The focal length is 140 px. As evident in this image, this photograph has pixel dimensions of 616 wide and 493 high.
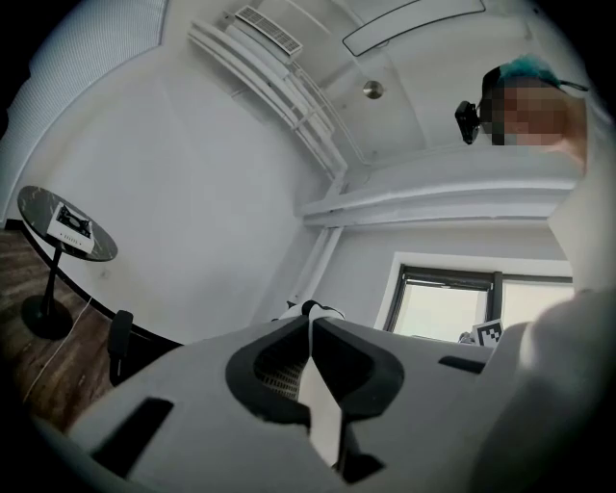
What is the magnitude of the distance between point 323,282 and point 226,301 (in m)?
1.081

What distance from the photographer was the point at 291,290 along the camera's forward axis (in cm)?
189.4

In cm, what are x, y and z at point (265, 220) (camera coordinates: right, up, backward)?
(-50.2, 27.9, -165.2)

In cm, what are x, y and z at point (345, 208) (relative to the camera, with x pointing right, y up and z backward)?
(41.4, 40.7, -157.5)

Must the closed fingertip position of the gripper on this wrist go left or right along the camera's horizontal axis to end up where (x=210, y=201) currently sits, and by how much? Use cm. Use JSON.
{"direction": "left", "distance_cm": 97.4}

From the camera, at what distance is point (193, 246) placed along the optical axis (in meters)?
1.167

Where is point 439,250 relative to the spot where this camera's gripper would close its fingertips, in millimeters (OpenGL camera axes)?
(1103, 2, -875)

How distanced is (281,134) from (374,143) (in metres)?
1.403

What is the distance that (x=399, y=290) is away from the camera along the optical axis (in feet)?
4.241

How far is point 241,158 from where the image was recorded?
1.420 meters

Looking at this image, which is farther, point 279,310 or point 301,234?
point 301,234

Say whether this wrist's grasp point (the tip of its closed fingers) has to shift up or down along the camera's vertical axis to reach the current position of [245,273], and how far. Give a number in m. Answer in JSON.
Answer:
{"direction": "down", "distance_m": 0.268}

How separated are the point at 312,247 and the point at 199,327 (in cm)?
171.5

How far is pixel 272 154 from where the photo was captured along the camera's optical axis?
66.08 inches

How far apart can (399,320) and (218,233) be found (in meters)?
1.989

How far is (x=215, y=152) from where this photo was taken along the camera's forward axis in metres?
1.229

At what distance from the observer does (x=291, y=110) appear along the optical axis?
1385 millimetres

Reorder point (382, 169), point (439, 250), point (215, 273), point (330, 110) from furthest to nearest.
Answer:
point (382, 169) → point (330, 110) → point (215, 273) → point (439, 250)

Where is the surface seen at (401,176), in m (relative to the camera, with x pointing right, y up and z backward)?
(1.130, 0.822, -1.483)

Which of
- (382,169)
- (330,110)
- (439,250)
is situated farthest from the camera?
(382,169)

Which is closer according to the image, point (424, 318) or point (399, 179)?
point (424, 318)

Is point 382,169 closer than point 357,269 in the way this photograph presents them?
No

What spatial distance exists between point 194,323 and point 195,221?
100.4 centimetres

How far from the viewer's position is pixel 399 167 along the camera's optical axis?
1590 mm

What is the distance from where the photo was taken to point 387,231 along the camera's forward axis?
1441mm

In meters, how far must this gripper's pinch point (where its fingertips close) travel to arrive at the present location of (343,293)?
1.386

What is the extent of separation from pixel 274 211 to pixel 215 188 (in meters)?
0.721
